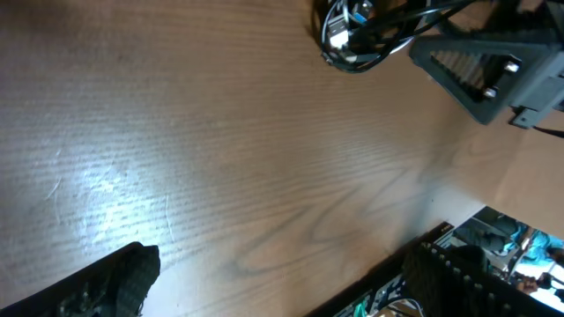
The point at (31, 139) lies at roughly 5.4 inches from the camera.
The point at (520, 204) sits 32.7 inches from the camera.
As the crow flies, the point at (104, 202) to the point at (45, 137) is 1.9 inches.
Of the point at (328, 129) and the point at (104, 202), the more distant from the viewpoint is the point at (328, 129).
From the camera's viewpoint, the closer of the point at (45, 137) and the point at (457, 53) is the point at (45, 137).
